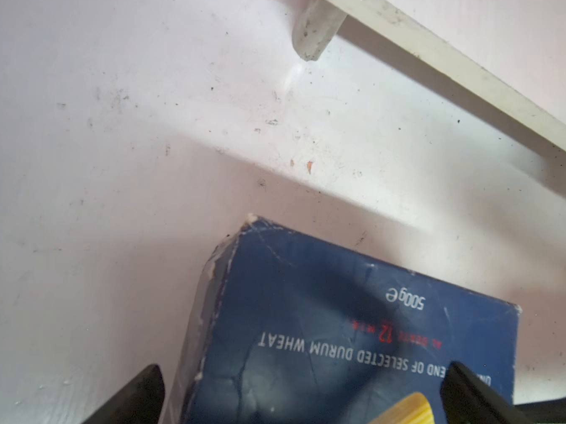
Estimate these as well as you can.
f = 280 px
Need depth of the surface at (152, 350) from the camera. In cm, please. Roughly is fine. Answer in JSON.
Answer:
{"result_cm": 14}
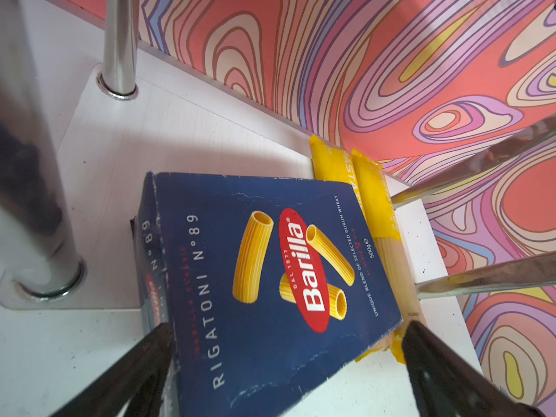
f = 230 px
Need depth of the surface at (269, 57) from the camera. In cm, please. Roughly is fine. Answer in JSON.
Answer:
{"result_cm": 39}
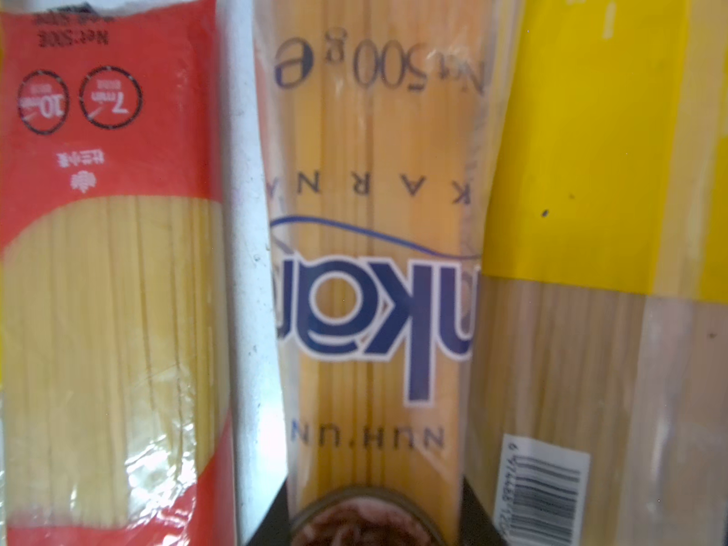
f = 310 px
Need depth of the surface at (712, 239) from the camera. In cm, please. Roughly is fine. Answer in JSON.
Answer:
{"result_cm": 8}
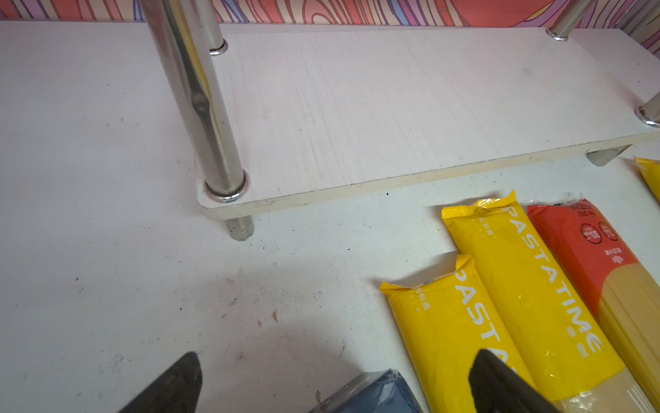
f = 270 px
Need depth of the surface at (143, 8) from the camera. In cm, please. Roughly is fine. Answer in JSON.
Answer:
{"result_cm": 11}
